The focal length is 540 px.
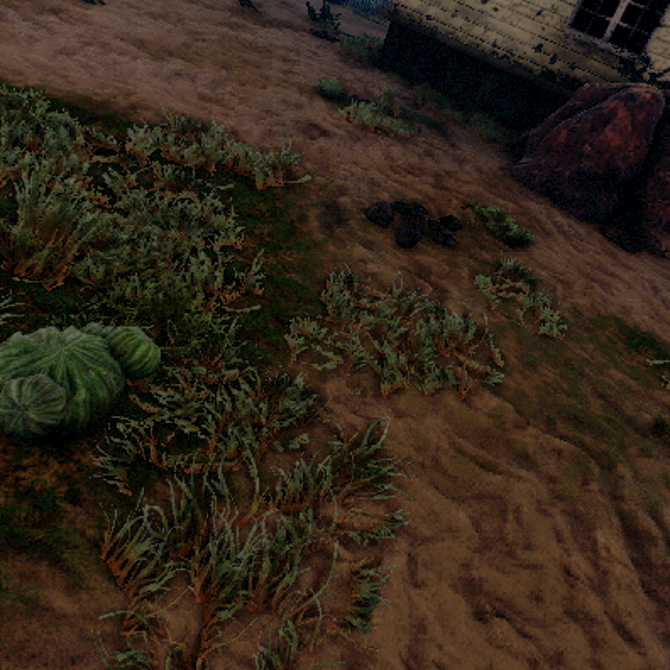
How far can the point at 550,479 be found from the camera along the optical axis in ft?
7.90

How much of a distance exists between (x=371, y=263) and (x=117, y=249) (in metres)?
1.49

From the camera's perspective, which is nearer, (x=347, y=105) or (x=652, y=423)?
(x=652, y=423)

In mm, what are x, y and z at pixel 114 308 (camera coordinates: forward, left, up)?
(2375, 908, 132)

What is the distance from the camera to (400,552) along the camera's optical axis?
1.88 meters

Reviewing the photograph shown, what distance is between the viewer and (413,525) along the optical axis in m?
2.00

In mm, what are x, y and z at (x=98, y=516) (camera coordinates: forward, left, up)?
(1706, 656, -496)

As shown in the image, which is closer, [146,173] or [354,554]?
[354,554]

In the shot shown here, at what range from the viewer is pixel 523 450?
2.49 meters

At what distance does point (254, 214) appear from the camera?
350cm

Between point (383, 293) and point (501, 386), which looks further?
point (383, 293)

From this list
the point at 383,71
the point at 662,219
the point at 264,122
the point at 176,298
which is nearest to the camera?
the point at 176,298

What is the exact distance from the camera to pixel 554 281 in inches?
163

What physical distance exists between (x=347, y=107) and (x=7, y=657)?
6205 millimetres

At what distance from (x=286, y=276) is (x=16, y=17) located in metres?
4.39

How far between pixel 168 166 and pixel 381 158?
2635 millimetres

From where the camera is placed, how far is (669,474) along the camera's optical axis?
105 inches

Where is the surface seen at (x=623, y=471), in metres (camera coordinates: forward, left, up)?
(2.57, -1.38, -0.63)

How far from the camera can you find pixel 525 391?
2.85 metres

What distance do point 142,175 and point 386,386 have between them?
211cm

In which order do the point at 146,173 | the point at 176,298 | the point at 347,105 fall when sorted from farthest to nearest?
the point at 347,105 → the point at 146,173 → the point at 176,298

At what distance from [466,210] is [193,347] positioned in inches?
132

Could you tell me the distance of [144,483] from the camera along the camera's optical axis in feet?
6.00
